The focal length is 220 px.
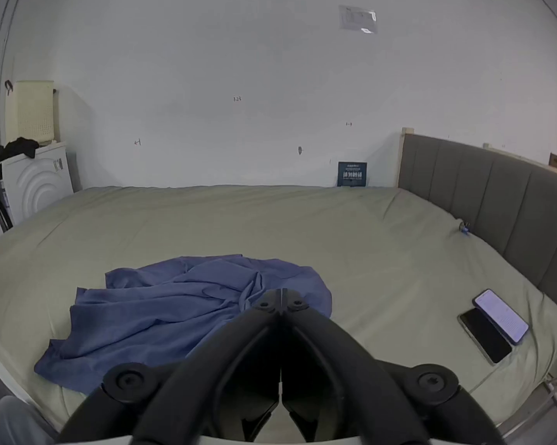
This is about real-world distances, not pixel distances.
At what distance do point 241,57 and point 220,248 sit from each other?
98.4cm

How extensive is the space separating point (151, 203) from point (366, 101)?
3.971 ft

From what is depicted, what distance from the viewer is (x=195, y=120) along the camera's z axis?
106.2 centimetres

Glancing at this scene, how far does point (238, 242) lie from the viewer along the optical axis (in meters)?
0.62

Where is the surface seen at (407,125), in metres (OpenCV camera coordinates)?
(0.768, -0.557, 1.072)

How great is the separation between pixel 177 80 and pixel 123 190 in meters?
0.69

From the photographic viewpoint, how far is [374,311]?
1.281ft

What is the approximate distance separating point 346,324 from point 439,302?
0.22m

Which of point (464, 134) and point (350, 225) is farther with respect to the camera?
point (464, 134)

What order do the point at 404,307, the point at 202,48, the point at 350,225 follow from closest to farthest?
the point at 404,307
the point at 350,225
the point at 202,48

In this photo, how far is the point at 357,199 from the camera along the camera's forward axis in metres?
0.91

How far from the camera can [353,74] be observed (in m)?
0.96

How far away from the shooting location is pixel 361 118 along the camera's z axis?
106.7 centimetres

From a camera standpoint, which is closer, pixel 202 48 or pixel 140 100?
pixel 202 48

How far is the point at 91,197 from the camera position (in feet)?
3.07

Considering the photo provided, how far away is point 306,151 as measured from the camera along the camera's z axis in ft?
3.77

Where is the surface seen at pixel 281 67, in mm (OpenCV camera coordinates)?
(15, -801, 947)

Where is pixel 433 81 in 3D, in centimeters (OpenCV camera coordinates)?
(96.2, -84.3, 93.7)

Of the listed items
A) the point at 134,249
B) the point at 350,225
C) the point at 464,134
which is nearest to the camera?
the point at 134,249

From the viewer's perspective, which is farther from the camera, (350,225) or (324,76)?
(324,76)

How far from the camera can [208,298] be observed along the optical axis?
413mm

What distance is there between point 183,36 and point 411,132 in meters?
1.40

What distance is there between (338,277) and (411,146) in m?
0.89
